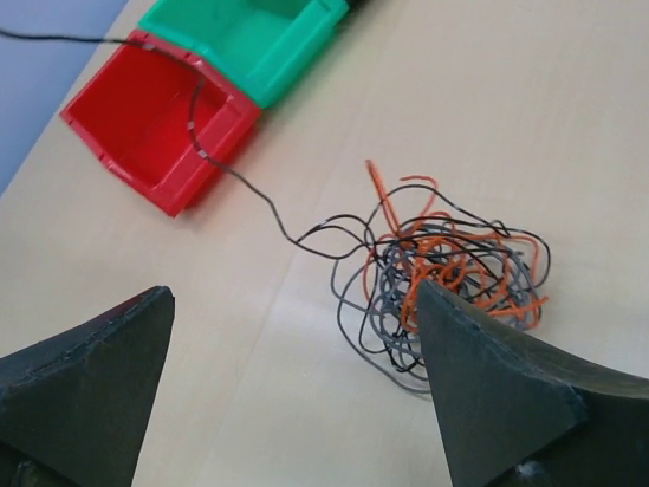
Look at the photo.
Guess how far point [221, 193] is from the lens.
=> 0.411 m.
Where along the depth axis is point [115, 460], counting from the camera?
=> 0.104 m.
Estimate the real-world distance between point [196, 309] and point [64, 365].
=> 0.289 m.
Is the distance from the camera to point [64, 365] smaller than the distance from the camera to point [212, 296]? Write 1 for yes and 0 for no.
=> 1
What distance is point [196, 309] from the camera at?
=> 0.366 m.
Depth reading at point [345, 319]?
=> 0.304 m.
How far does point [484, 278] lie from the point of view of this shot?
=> 0.262 m.
